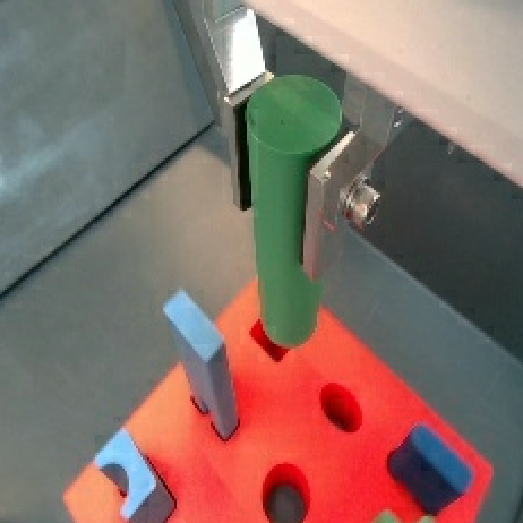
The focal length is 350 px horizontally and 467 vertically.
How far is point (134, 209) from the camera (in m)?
0.457
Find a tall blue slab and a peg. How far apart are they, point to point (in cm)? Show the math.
Tall blue slab: at (202, 361), depth ≈ 19.9 cm
Peg: at (281, 252), depth ≈ 14.8 cm
Gap in the image plane ≈ 6.0 cm
Depth gap = 19.9 - 14.8 = 5.1 cm
Straight-line distance = √(gap in the image plane² + depth gap²) = √(6.0² + 5.1²) = 7.9 cm
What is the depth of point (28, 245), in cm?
40.9
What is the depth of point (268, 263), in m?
0.157
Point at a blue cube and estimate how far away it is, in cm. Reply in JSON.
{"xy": [435, 465], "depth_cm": 21.9}
